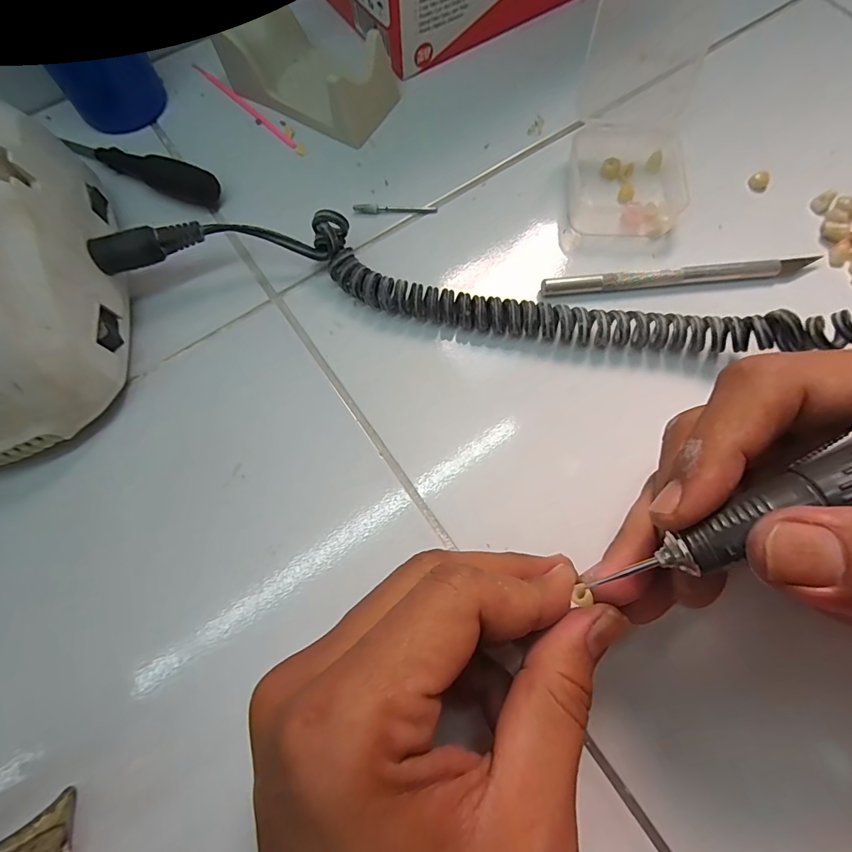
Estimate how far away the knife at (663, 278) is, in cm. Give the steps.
Opposite edges: (539, 289), (811, 264)
Actual size across the view ≈ 13.4 cm
Apparent size = √((811 − 539)² + (289 − 264)²) = 273 px
Focal length ≈ 450 px
Distance from the camera = focal length × actual size ÷ apparent size = 450 × 13.4 ÷ 273 = 22.1 cm
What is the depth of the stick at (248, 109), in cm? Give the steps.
Opposite edges: (193, 66), (302, 151)
Actual size across the view ≈ 8.1 cm
Apparent size = √((302 − 193)² + (151 − 66)²) = 138 px
Distance from the camera = focal length × actual size ÷ apparent size = 450 × 8.1 ÷ 138 = 26.4 cm
